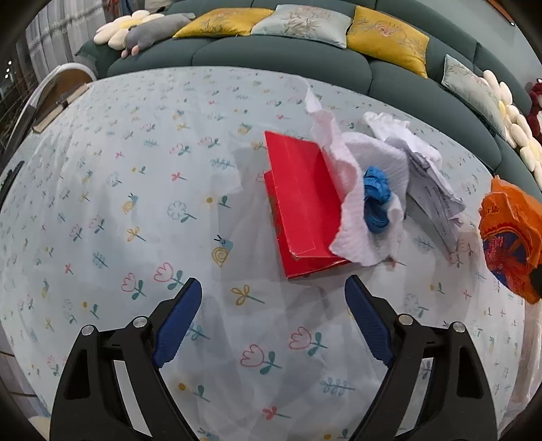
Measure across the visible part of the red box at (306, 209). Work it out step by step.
Physical span ≈ 9.1 cm
Edge pixels: (291, 137), (319, 270)
Apparent span = √((319 - 291)² + (270 - 137)²) = 136 px
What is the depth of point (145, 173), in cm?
16.8
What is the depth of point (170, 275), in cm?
12.4
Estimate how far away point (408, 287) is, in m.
0.13
